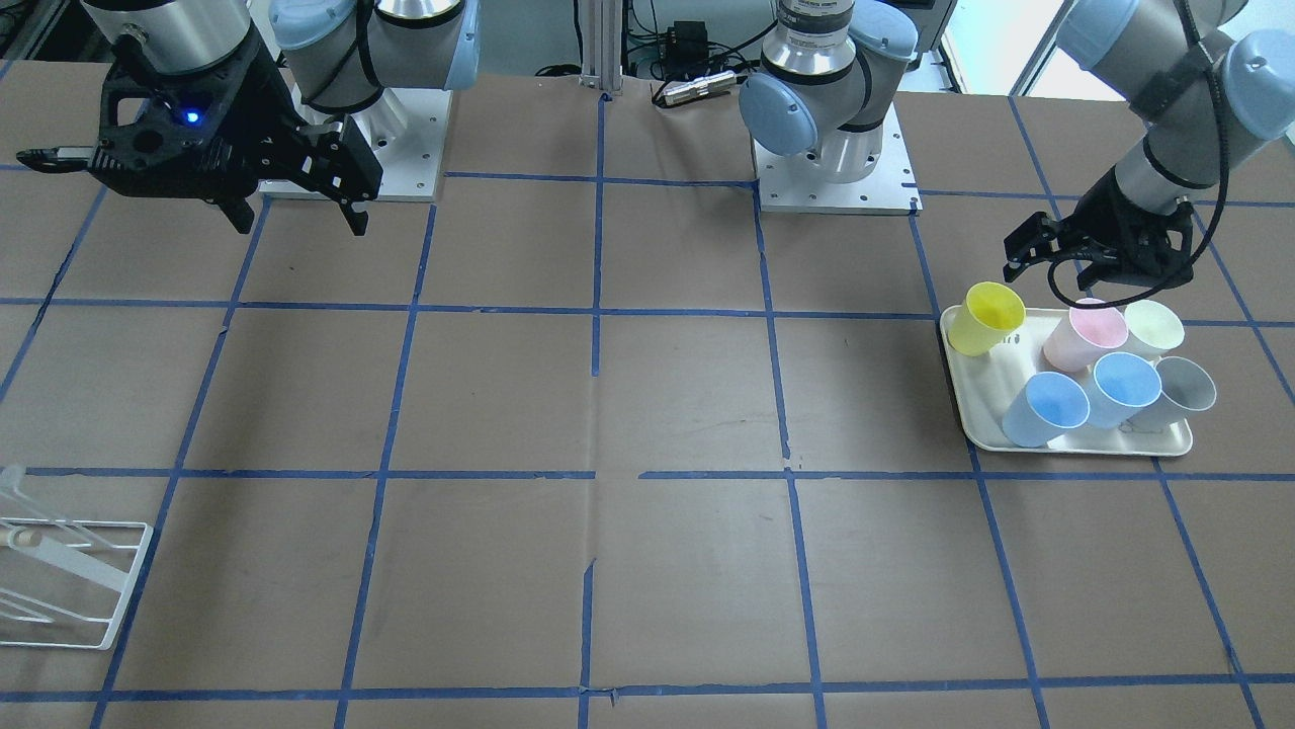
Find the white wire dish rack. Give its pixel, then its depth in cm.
(25, 541), 61.4 cm
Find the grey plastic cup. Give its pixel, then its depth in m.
(1185, 387), 0.894 m
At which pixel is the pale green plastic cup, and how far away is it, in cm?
(1151, 328), 93.9 cm
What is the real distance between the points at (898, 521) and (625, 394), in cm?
36.8
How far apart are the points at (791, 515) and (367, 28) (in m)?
0.810
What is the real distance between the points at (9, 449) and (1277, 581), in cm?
149.8
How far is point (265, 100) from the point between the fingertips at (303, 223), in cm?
14.0
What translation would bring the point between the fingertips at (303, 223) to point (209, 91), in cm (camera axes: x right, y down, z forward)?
2.1, -4.5, -15.3
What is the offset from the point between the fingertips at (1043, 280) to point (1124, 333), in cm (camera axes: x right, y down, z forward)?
14.4, 5.8, 7.2
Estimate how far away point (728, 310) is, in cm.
98.4
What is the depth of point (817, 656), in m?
0.762
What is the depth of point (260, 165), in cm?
48.2
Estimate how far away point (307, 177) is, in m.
0.496
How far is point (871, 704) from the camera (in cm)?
74.1
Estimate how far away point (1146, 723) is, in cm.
74.2
